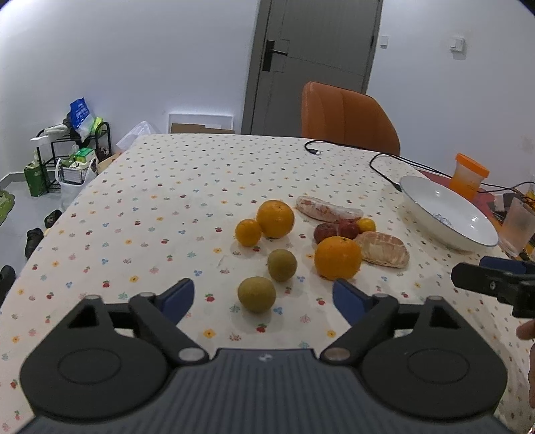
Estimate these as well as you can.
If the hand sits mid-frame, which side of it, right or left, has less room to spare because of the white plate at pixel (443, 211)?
right
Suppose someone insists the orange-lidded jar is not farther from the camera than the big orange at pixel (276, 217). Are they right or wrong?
wrong
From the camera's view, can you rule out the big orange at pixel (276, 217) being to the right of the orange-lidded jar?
yes
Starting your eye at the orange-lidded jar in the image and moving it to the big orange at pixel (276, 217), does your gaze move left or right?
left
